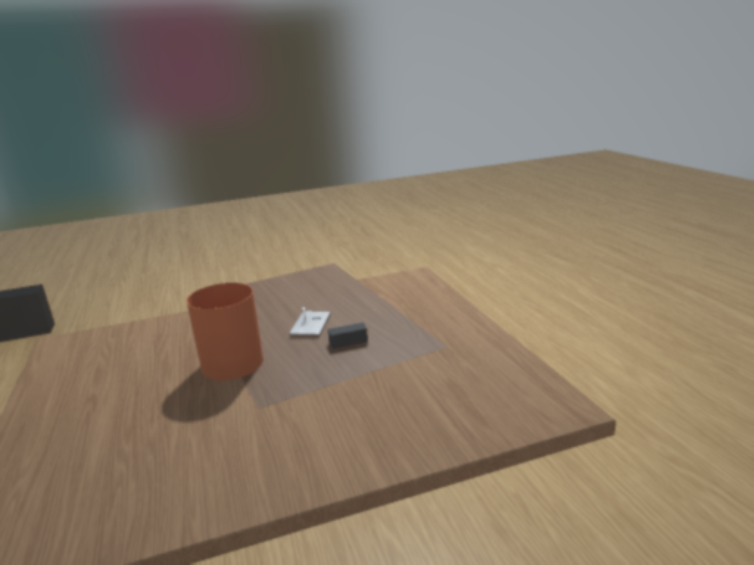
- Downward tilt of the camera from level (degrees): 23°
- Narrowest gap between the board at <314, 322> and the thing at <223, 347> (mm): 75 millimetres
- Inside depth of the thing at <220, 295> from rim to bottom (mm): 138 millimetres
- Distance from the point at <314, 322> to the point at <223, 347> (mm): 238 millimetres
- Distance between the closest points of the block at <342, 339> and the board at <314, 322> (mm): 30 millimetres
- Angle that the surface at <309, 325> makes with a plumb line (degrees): 88°
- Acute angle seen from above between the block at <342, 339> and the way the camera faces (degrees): 75°
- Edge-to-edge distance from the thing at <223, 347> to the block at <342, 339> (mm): 129 millimetres
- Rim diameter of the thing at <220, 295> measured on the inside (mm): 113 millimetres
